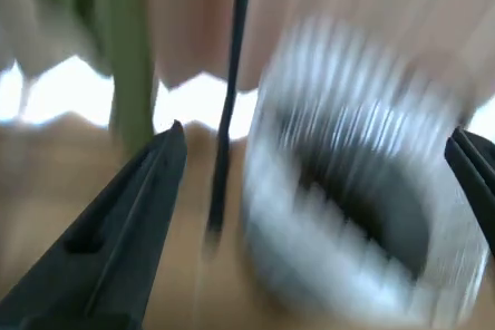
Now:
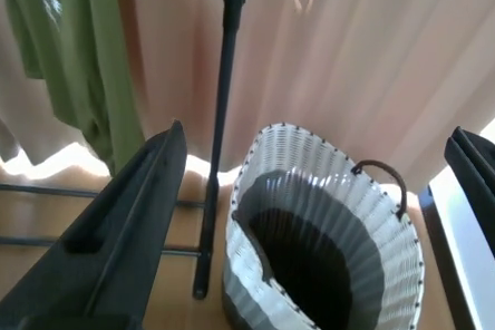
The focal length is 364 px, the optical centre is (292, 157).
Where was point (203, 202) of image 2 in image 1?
[215, 140]
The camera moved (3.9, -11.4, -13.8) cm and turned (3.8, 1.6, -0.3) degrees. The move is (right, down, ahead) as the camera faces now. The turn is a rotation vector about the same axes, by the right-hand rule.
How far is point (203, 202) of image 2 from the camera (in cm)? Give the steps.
In image 1: (215, 140)
Lens distortion: small
Corrected for the turn = (215, 140) rotated by (-3.8, -1.6, 0.3) degrees = (204, 164)
Parallax in y = 164 - 202 = -38 px
Pixels from centre = 164 - 157 = 7 px
Depth = (focal length * move down - pixels from centre * move ahead) / parallax = (364 * (-11.4) - 7 * (-13.8)) / (-38) = (-4149.6 - (-96.6)) / (-38) = -4053 / (-38) = 106.7 cm
